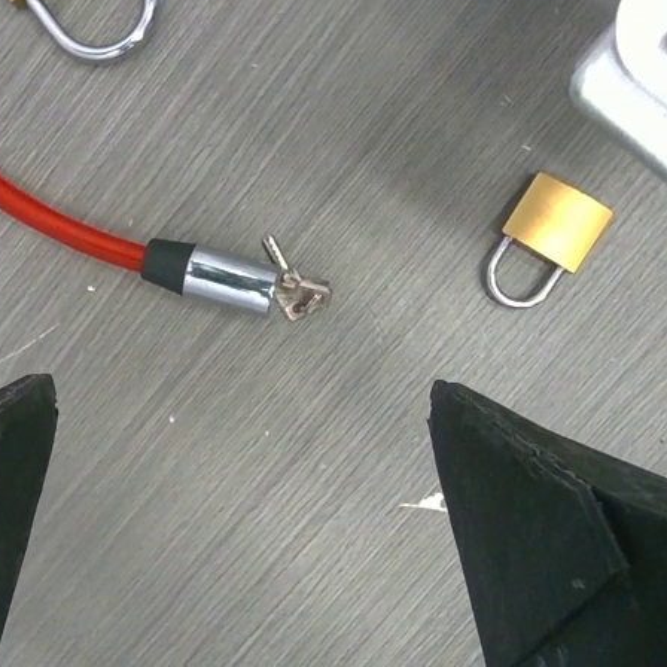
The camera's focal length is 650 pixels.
- My fingers vs the padlock seen at [556, 224]: how far apart, left to right (cm)? A rough figure will do. Reply in plain English.
- The arm's lateral step to align the jaws with the padlock seen at [556, 224] is 13cm right.
- Tell me the along-axis distance from the gripper's tips to the padlock seen at [556, 224]. In cm, please. A rough figure will do. Reply in plain English.
- Along the gripper's pointing direction, the padlock seen at [556, 224] lies ahead of the fingertips by 12cm.
